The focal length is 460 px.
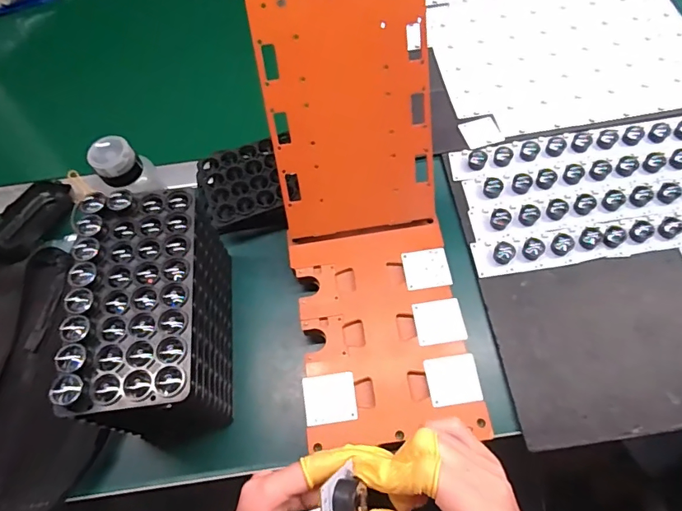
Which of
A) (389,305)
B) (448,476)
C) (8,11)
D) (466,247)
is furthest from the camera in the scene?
(8,11)

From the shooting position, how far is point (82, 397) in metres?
0.339

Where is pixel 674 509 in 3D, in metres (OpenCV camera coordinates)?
(0.613, 0.468, 0.827)

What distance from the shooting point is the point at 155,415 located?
440 millimetres

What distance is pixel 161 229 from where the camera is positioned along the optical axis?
1.355ft

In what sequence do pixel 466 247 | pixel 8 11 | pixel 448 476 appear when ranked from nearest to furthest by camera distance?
pixel 448 476 < pixel 466 247 < pixel 8 11

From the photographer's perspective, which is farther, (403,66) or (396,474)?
(403,66)

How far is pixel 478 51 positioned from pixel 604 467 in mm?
793

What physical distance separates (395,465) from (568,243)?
1.189ft

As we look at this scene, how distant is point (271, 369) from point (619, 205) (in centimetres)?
43.8

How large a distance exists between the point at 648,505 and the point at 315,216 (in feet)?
2.807

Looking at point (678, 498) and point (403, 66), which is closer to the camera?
point (403, 66)

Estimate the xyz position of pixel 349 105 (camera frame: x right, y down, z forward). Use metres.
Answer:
(0.009, -0.147, 0.459)

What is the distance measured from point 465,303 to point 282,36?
0.327 metres

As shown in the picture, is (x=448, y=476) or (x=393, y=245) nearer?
(x=448, y=476)

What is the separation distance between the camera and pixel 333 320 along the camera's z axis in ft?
1.553

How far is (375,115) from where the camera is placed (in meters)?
0.463

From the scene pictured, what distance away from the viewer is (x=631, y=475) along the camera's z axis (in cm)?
86.2

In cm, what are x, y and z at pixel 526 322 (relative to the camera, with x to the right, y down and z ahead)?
(19.9, 7.3, 48.9)

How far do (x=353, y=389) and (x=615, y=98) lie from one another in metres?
0.521

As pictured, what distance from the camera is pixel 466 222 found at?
0.549 meters

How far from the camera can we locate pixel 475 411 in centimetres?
42.7

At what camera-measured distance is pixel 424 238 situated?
0.502m
